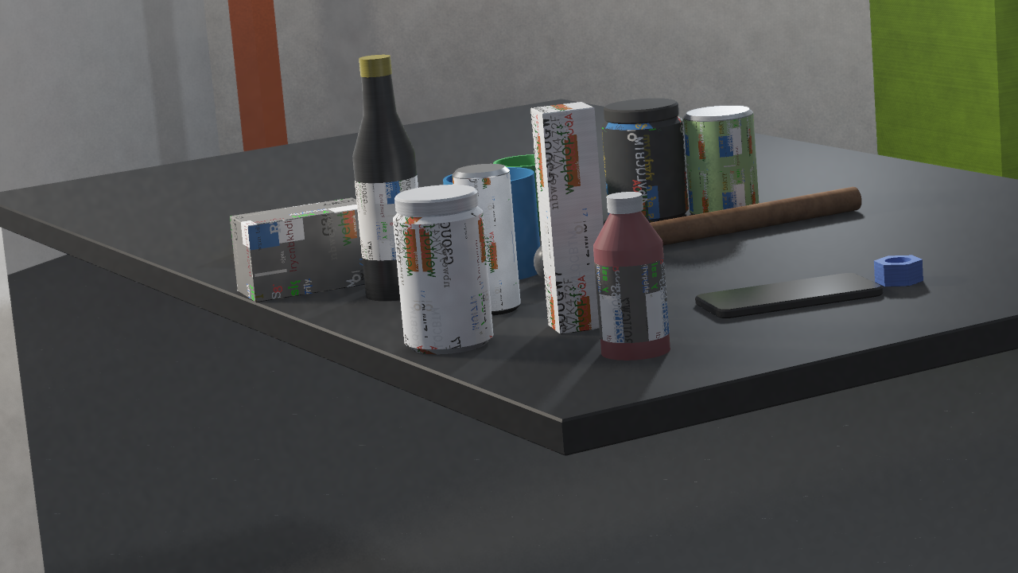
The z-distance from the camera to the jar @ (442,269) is 8 feet.
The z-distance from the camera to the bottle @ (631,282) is 7 feet.
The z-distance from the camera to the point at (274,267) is 9 feet.
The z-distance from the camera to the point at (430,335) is 8 feet.
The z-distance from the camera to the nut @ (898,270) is 8 feet.
